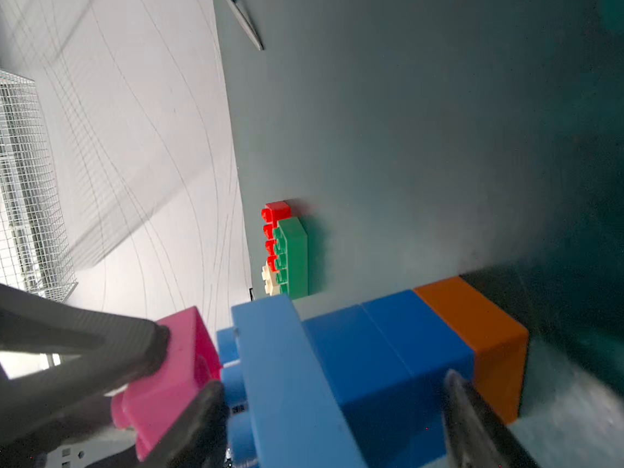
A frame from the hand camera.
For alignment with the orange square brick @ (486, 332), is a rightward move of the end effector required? yep
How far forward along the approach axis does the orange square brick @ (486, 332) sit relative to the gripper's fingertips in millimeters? 14mm
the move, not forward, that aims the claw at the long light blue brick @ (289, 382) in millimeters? left 8mm, then up 16mm
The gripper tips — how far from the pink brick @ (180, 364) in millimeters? 42mm
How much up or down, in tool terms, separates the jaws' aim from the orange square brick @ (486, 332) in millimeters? up 10mm
